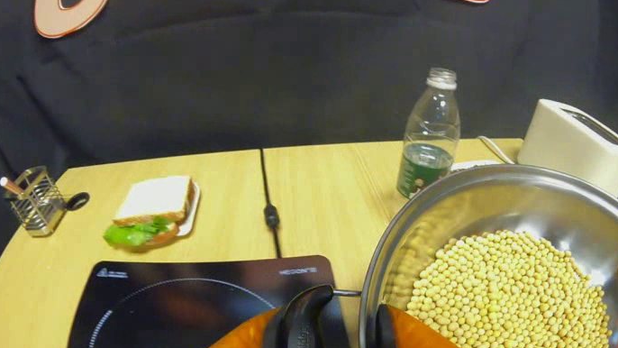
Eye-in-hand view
The distance from the camera to the spot at <392, 256> is 6 inches.
The z-distance from the camera to the spot at <186, 334> is 8 inches.
The spot at <394, 114> appears at a camera distance of 23 inches.
